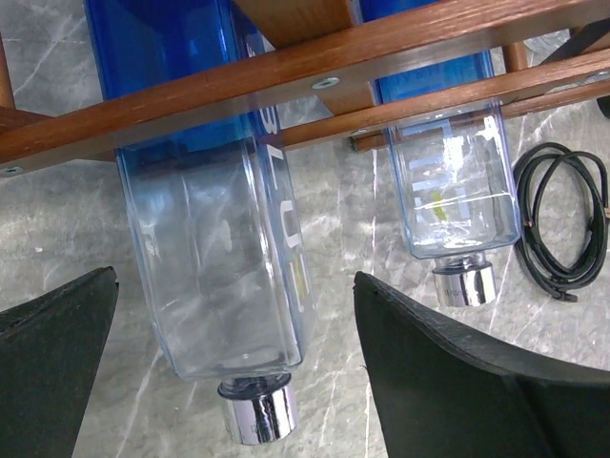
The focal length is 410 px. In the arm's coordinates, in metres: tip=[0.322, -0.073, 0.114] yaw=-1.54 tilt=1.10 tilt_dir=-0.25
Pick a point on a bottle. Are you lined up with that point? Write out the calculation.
Bottle: at (205, 176)
Spot straight below the gripper: (224, 280)
Offset right in the image ~ -0.010 m
Offset up in the image ~ 0.038 m
Image right, in the arm's axes = (cos(yaw), sin(yaw)) = (cos(-1.54), sin(-1.54)) = (0.031, -1.000)
Image up, in the arm's axes = (-sin(yaw), cos(yaw)) = (1.000, 0.031)
Move = offset right * image right + offset up * image up = -0.010 * (0.031, -1.000) + 0.038 * (1.000, 0.031) = (0.038, 0.011) m
Goal = tip + move = (0.322, -0.073) + (0.038, 0.011) = (0.360, -0.062) m
Length of the move = sqrt(0.038**2 + 0.011**2) = 0.040 m
Lined up (within 0.02 m)? 0.040 >= 0.02, so no
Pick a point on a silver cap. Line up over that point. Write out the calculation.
Silver cap: at (466, 286)
Spot straight below the gripper: (224, 280)
Offset right in the image ~ 0.162 m
Offset up in the image ~ -0.001 m
Image right, in the arm's axes = (cos(yaw), sin(yaw)) = (cos(-1.54), sin(-1.54)) = (0.031, -1.000)
Image up, in the arm's axes = (-sin(yaw), cos(yaw)) = (1.000, 0.031)
Move = offset right * image right + offset up * image up = 0.162 * (0.031, -1.000) + (-0.001) * (1.000, 0.031) = (0.004, -0.162) m
Goal = tip + move = (0.322, -0.073) + (0.004, -0.162) = (0.326, -0.235) m
Length of the move = sqrt(0.004**2 + (-0.162)**2) = 0.162 m
Lined up already (within 0.02 m)? 0.162 >= 0.02, so no
